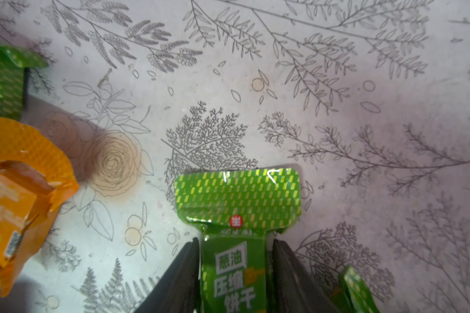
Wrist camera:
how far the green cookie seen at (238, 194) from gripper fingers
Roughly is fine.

Approximately 3 centimeters

